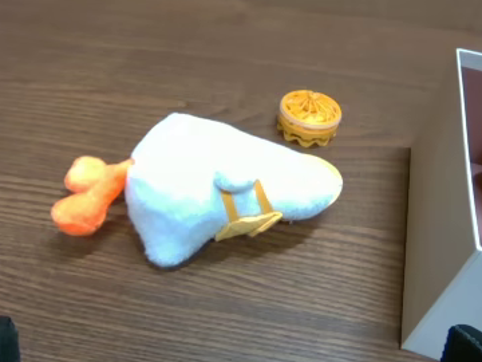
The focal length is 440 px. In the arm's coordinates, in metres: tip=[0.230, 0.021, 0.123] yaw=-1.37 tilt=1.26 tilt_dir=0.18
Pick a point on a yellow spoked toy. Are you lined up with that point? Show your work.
Yellow spoked toy: at (309, 111)
Going straight down, the gripper lands: below the picture
Gap right in the picture ≈ 0.072 m
Gap up in the picture ≈ 0.256 m
Picture right, in the arm's axes = (cos(yaw), sin(yaw)) = (cos(-1.37), sin(-1.37)) = (0.199, -0.980)
Picture up, in the arm's axes = (-sin(yaw), cos(yaw)) = (0.980, 0.199)
Move = gap right · picture right + gap up · picture up = 0.072 · (0.199, -0.980) + 0.256 · (0.980, 0.199) = (0.265, -0.020) m
Goal = tip + move = (0.230, 0.021) + (0.265, -0.020) = (0.495, 0.001) m
Distance to move = √(0.265² + (-0.020)²) = 0.266 m
Lined up (within 0.02 m)? 0.266 ≥ 0.02, so no
